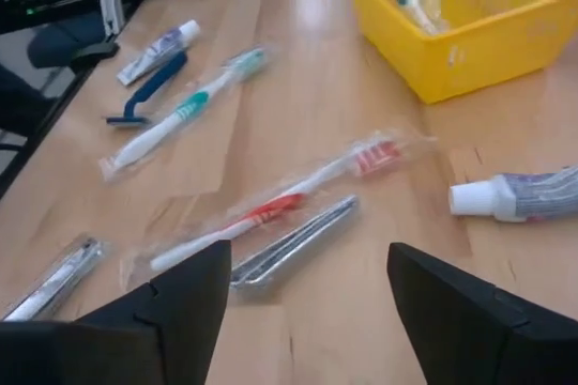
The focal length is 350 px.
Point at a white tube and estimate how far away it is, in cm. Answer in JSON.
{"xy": [556, 187], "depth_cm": 15.8}
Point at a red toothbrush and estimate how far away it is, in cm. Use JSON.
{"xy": [276, 210], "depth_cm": 20.7}
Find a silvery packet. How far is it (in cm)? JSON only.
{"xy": [292, 246], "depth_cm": 18.8}
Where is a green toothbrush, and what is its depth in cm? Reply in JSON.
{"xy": [180, 112], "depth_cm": 28.6}
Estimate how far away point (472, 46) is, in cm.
20.0
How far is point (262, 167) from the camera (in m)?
0.237
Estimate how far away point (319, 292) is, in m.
0.172
